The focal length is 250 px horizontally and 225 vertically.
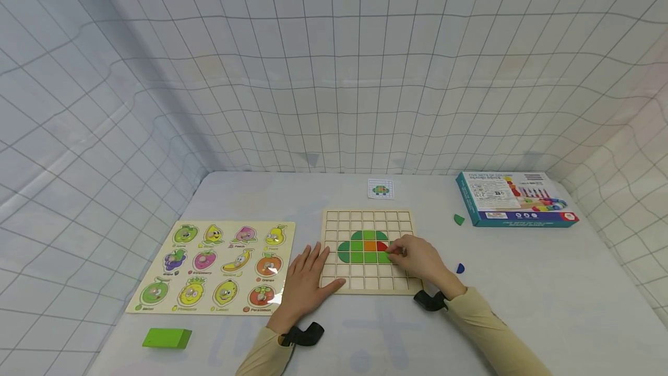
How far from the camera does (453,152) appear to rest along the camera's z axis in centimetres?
64.4

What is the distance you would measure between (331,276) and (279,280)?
0.105m

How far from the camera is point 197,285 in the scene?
19.85 inches

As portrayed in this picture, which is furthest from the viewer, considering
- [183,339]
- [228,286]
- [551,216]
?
[551,216]

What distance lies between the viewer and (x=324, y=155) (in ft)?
2.186

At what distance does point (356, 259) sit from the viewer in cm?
54.1

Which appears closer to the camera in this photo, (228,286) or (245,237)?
(228,286)

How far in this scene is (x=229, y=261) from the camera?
536 millimetres

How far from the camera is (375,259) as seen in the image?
541 millimetres

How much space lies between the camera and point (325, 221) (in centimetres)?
60.8

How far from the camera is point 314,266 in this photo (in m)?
0.509

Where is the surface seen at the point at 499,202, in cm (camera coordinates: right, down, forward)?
(37.6, 3.7, 60.4)

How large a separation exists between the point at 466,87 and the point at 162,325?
2.516 ft

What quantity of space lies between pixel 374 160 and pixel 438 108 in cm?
21.3

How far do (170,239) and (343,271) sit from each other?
1.335 ft

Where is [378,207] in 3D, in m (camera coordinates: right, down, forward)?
(0.087, 0.054, 0.640)

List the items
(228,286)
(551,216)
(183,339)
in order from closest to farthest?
(183,339), (228,286), (551,216)

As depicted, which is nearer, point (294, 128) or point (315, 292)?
point (315, 292)

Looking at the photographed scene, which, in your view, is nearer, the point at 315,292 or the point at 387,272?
the point at 315,292

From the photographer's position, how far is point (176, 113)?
561 millimetres

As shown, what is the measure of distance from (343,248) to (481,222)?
1.069 feet

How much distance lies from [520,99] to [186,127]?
2.462 feet

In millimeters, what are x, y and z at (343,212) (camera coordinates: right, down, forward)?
(-4, 66, 627)
